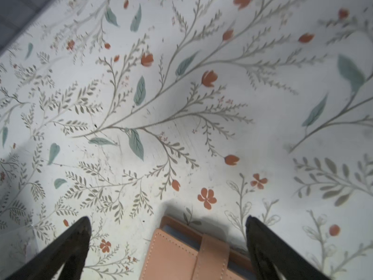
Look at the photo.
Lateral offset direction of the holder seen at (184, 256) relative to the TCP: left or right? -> right
